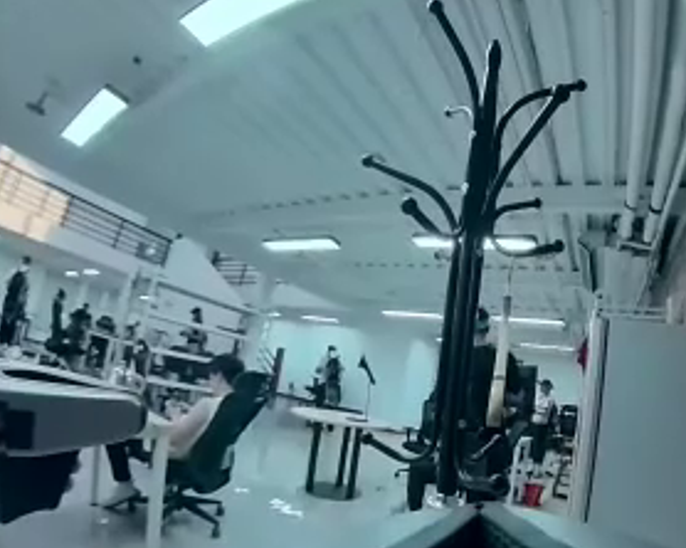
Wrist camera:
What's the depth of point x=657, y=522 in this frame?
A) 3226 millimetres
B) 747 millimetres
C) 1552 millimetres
B)
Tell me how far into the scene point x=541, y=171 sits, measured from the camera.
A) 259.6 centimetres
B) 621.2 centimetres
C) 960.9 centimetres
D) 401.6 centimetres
A)
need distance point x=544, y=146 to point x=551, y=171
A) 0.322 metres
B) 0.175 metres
A)
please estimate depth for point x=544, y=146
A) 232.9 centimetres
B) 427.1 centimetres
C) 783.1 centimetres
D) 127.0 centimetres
A)
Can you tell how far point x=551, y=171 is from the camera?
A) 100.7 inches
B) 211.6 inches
A)
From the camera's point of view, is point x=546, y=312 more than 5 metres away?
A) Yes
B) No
B)
